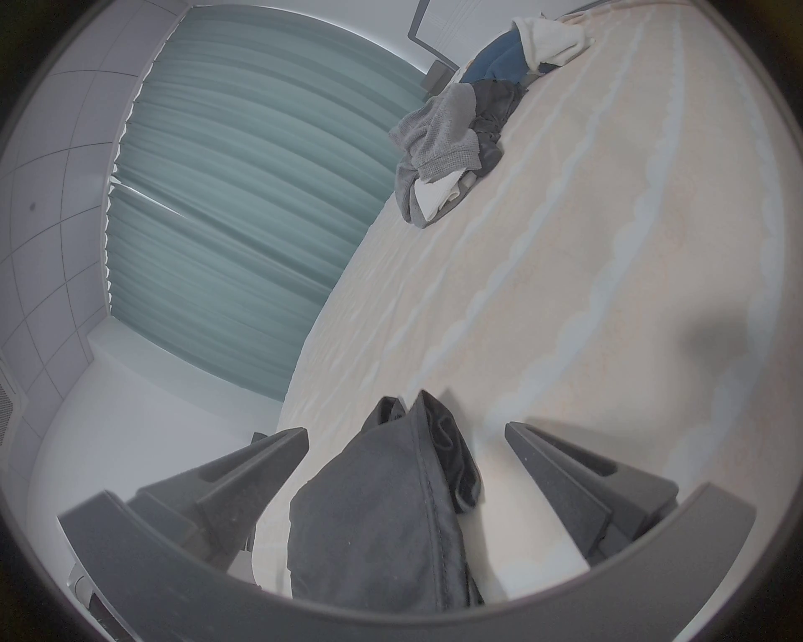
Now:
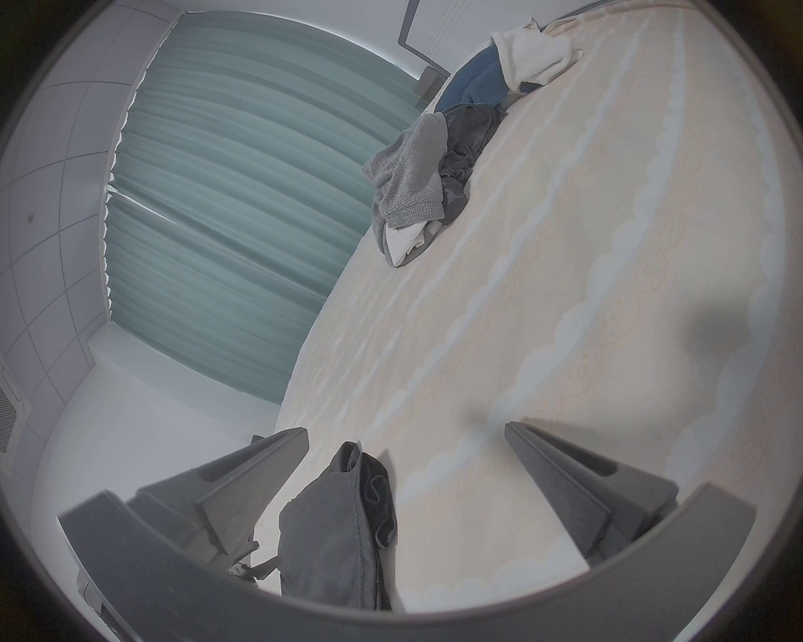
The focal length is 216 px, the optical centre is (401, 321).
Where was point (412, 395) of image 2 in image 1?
[476, 319]
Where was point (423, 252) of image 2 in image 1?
[456, 206]
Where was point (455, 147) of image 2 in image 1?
[483, 114]
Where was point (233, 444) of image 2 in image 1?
[233, 442]
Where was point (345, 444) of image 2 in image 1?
[382, 401]
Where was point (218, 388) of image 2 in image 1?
[220, 384]
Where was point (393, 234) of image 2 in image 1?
[425, 189]
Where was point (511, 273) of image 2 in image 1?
[570, 186]
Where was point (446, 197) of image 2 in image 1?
[482, 150]
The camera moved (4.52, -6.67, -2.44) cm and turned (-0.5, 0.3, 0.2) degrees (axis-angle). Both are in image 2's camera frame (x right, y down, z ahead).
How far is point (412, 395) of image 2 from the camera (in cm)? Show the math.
Match in image 1: (476, 319)
Lens distortion: small
Corrected for the turn = (476, 319) rotated by (0.5, -0.3, -0.2) degrees = (475, 317)
Disparity in y = 317 - 395 = -78 px
Pixels from centre = 317 - 321 = -4 px
Depth = (focal length * move down - pixels from centre * move ahead) / disparity = (216 * (-6.67) - (-4) * (-2.44)) / (-78) = (-1440.72 - 9.76) / (-78) = -1450.48 / (-78) = 18.6 cm
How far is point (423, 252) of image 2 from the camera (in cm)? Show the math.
Match in image 1: (456, 206)
Lens distortion: too large to triangulate
Depth by eye ≈ 29.7 cm
